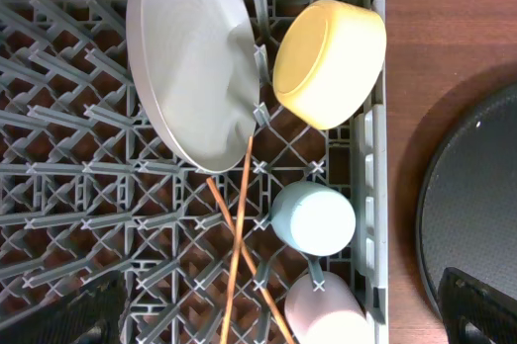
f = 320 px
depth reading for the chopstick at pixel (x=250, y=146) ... 0.343 metres
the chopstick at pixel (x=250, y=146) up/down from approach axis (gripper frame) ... Down 0.053 metres
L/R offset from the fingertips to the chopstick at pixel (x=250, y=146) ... Left 0.037 metres
